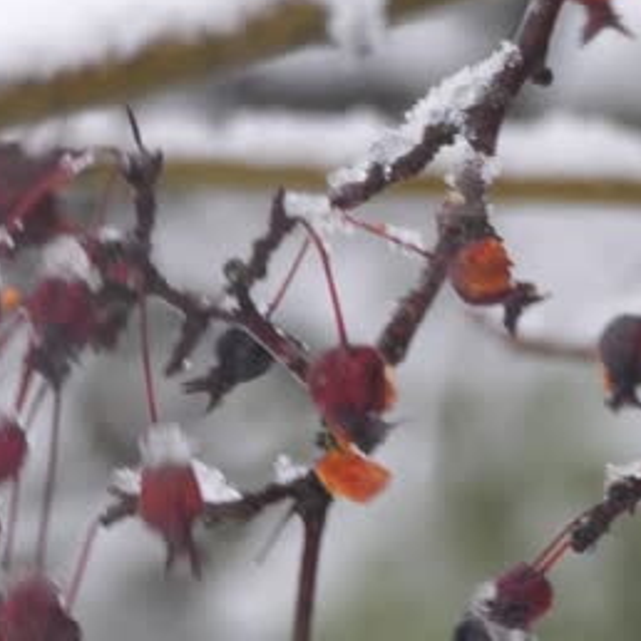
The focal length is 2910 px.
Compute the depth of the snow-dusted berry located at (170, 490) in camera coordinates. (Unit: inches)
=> around 14.7 inches
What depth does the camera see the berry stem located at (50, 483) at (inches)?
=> around 15.2 inches
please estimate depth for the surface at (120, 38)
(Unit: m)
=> around 0.303 metres
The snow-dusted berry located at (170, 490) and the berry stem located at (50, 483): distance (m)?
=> around 0.021 metres
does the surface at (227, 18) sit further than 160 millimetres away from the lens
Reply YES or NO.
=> YES
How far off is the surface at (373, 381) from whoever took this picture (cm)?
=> around 37.8 centimetres
